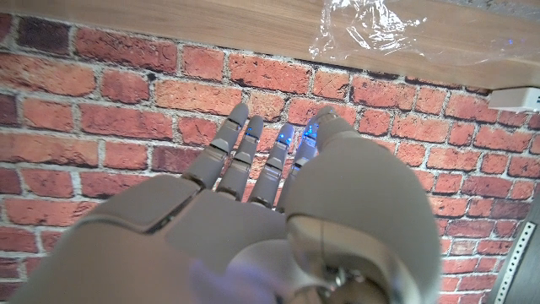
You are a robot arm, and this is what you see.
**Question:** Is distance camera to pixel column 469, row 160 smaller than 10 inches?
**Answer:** No

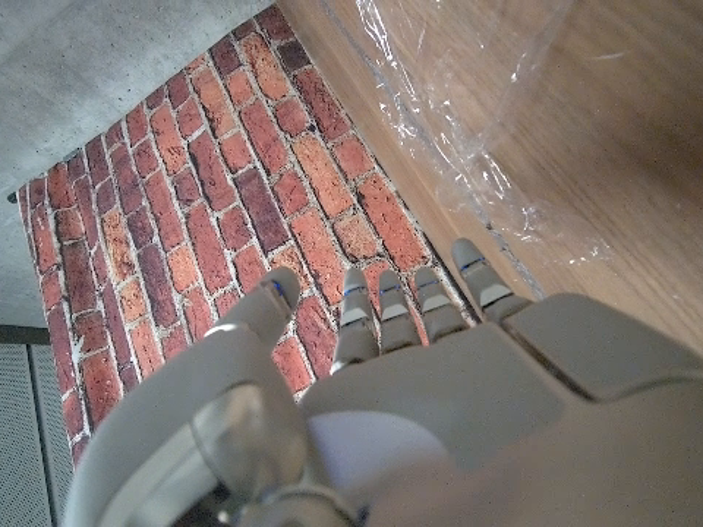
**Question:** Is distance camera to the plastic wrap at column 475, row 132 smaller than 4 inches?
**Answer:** No

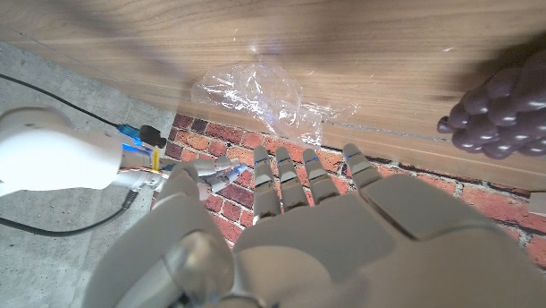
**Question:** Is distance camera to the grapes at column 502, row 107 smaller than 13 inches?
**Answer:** Yes

